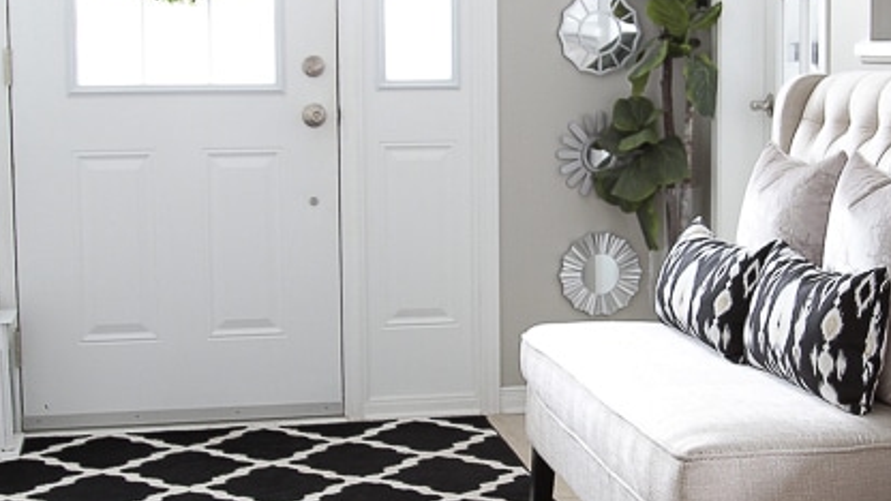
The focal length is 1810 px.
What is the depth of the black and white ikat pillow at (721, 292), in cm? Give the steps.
Edge pixels: (764, 245), (735, 362)
Actual size ≈ 25.0 cm
Size in pixels = √((764 − 735)² + (362 − 245)²) = 121 px
Depth = focal length × actual size ÷ size in pixels = 1810 × 25.0 ÷ 121 = 374.0 cm
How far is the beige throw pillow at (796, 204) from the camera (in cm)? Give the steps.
Edge pixels: (841, 153), (814, 263)
Actual size ≈ 23.2 cm
Size in pixels = √((841 − 814)² + (263 − 153)²) = 113 px
Depth = focal length × actual size ÷ size in pixels = 1810 × 23.2 ÷ 113 = 371.6 cm
